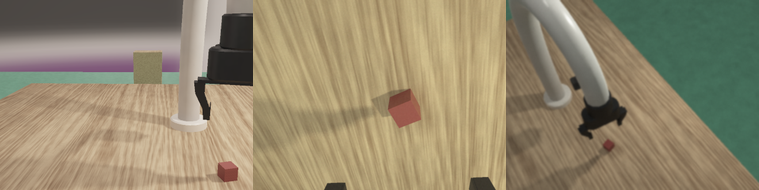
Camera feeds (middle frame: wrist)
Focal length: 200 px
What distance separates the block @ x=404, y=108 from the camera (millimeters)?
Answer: 187mm.
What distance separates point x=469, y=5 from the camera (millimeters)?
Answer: 159mm.
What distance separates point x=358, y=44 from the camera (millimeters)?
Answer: 188mm.
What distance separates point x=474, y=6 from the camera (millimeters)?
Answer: 159mm.
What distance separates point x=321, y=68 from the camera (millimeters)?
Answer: 205mm.
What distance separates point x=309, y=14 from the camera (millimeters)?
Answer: 181mm.
